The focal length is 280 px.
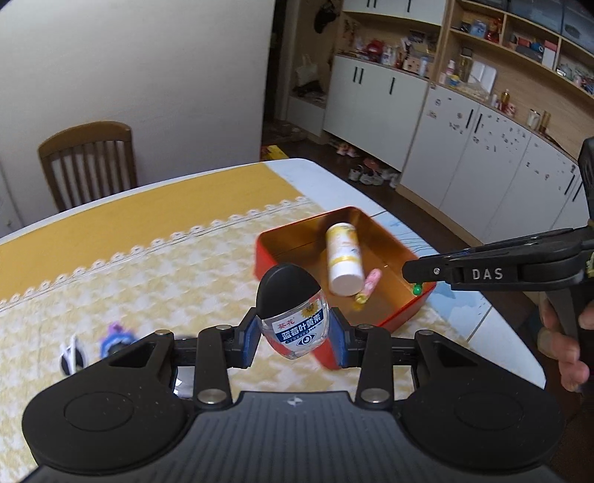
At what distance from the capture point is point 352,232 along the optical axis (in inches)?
15.30

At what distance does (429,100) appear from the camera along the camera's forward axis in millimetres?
1605

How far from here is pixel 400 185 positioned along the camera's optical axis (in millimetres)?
2096

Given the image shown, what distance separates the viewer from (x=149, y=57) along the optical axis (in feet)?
2.556

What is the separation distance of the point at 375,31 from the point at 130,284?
277.9cm

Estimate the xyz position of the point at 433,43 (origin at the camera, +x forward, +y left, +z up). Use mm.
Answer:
(1602, -1136, 1670)

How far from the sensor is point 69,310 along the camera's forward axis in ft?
0.916

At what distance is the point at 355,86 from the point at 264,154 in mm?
1109

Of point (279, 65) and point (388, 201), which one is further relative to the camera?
point (279, 65)

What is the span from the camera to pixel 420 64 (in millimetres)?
1614

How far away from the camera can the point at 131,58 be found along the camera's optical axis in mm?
737

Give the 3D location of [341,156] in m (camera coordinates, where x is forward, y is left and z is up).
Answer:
(2.570, -0.455, 0.886)

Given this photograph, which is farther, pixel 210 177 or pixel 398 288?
pixel 210 177

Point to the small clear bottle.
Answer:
[293, 318]

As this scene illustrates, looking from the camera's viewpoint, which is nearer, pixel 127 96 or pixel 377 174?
pixel 127 96

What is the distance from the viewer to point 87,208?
1.417 ft

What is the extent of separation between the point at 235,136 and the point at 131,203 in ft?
3.067

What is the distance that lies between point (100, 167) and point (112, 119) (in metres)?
0.201
